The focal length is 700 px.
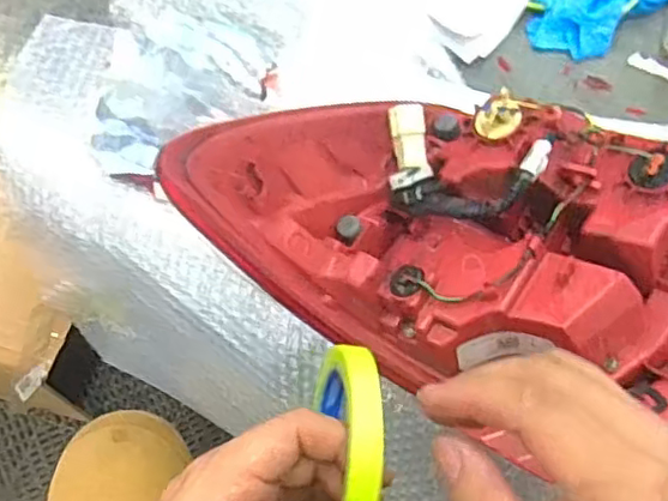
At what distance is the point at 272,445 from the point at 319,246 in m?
0.216

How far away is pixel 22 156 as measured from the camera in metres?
0.621

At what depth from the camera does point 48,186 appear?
2.008 feet

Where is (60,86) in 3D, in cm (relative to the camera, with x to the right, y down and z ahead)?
(-22.6, -13.0, 64.3)

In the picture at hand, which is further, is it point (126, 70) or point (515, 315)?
point (126, 70)

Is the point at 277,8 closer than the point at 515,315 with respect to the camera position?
No

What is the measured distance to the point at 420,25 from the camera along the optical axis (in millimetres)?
649

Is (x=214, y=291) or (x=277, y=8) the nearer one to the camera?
(x=214, y=291)

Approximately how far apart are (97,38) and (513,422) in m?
0.557

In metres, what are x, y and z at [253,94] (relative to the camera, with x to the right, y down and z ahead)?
(-0.063, -0.123, 0.616)

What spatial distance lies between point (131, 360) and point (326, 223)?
321 mm

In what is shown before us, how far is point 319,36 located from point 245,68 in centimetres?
7.9

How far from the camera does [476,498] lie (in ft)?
0.803

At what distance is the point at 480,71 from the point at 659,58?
16.6cm

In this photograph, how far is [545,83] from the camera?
652 mm

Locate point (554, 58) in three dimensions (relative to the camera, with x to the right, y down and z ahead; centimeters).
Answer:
(20.3, -16.8, 66.3)

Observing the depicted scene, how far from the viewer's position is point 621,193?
1.501 ft

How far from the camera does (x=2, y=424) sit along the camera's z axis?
1.133m

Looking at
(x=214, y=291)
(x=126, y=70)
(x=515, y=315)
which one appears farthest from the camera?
(x=126, y=70)

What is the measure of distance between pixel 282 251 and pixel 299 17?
29.7 cm

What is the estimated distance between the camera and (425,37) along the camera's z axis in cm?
64.8

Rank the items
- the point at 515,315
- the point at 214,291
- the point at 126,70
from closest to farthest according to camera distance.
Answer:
1. the point at 515,315
2. the point at 214,291
3. the point at 126,70

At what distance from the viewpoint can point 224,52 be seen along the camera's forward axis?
2.089 feet
